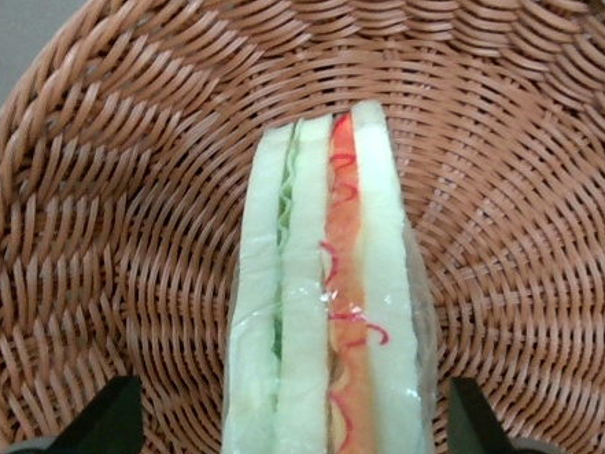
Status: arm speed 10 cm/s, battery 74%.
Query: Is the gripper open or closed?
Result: It is open.
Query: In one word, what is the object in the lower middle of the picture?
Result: Sandwich
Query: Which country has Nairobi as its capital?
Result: Nairobi is the capital of Kenya.
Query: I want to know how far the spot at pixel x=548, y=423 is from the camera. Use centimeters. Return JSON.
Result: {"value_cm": 21.3}
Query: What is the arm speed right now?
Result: The arm speed is 10 cm/s.
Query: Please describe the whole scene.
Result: A wrapped sandwich with white bread, a green layer and an orange-red layer lies in a round brown woven basket. The dark tips of a gripper show at the bottom left and bottom right, and a bit of plain grey surface is visible in the top left corner.
